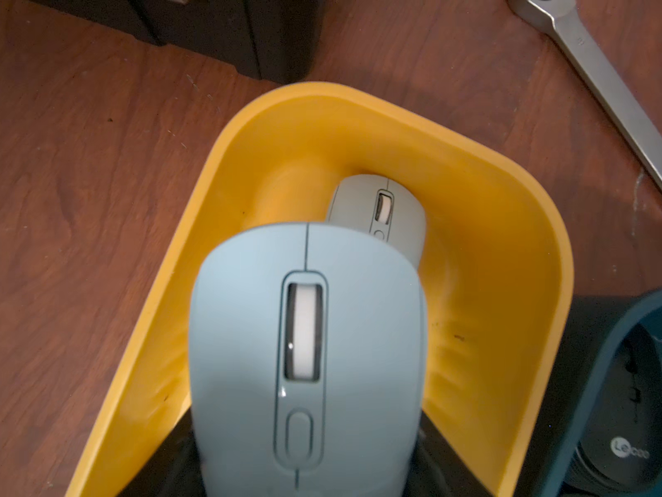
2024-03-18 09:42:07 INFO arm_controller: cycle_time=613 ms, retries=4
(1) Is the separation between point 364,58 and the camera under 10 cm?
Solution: no
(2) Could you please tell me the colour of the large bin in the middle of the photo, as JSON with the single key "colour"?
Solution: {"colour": "yellow"}
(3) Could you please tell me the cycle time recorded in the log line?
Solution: 613 ms
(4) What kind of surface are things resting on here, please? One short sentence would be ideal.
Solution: They are on a reddish-brown wooden surface.
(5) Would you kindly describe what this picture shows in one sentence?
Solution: A light blue computer mouse is held above a yellow bin containing a grey mouse, with part of a metal wrench and a dark blue bin holding a black object nearby on a wooden surface.
